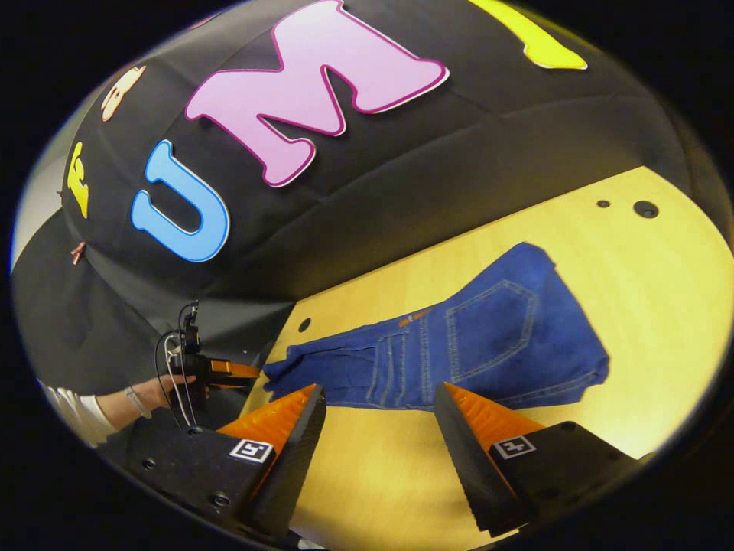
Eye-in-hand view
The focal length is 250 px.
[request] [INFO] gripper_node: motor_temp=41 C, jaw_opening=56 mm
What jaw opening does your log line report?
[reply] The log line reports a jaw opening of 56 mm.
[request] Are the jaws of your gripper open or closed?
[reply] Your gripper's jaws are open, with a gap between them.
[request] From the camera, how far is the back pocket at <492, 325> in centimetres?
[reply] 28.1
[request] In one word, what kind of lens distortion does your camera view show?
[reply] Fisheye
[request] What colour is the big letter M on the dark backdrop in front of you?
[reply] Pink with a darker pink edge
